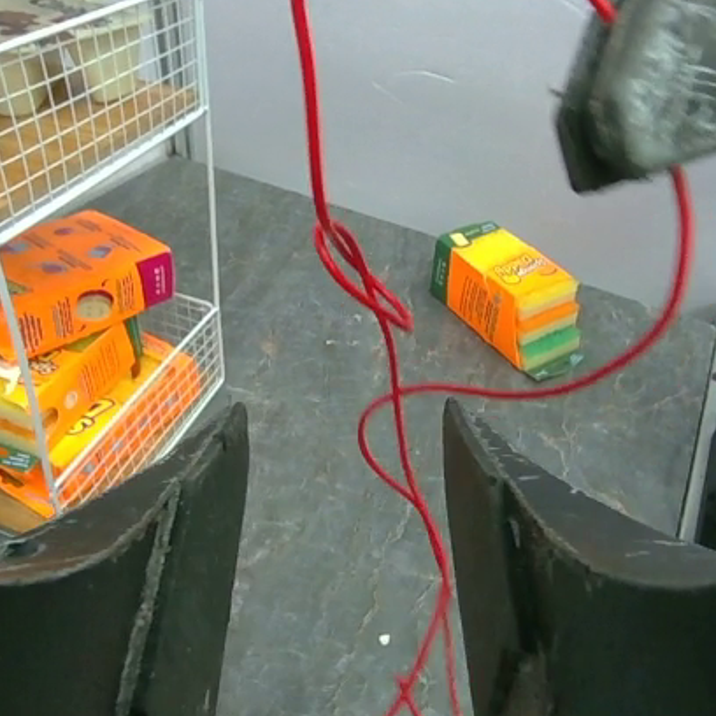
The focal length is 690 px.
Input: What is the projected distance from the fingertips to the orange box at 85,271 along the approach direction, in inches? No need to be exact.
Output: 10
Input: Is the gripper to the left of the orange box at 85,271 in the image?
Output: No
